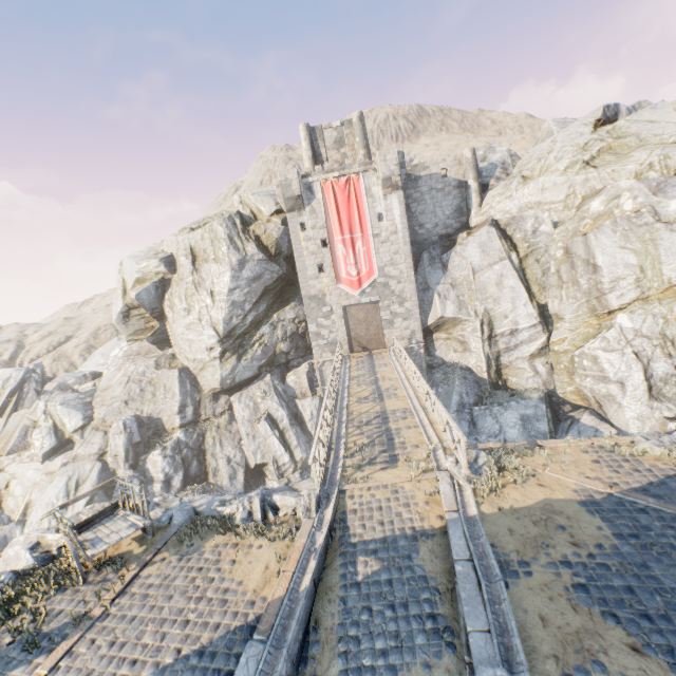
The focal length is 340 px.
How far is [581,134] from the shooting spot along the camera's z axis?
25.1 metres

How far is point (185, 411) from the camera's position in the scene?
1100 inches

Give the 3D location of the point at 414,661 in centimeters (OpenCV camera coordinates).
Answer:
(136, 575, 601)

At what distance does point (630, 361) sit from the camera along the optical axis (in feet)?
59.7

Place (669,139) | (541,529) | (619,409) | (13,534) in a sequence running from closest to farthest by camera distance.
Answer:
(541,529)
(619,409)
(669,139)
(13,534)

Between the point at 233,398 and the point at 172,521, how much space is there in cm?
1886

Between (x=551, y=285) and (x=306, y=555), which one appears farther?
(x=551, y=285)

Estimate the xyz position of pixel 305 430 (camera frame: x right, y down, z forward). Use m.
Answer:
(-2.63, 7.54, 27.56)

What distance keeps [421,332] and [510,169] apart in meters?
15.3

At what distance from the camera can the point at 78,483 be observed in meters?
24.9

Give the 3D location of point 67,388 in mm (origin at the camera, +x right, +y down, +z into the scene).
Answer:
(-25374, 4699, 31656)

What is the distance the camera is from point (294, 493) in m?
9.99

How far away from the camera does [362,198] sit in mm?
25656

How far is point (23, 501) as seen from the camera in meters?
25.3

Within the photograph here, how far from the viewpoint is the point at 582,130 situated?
83.4 ft

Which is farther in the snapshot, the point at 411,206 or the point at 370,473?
the point at 411,206

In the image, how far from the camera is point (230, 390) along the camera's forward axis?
96.5 ft

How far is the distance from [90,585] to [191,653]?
3.88 meters

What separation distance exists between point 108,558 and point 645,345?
81.0 ft

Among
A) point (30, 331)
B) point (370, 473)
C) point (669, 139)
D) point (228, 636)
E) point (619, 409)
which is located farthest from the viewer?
point (30, 331)

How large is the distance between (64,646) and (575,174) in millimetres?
32199

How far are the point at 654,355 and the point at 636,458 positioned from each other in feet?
39.4

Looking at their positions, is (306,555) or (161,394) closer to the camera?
(306,555)
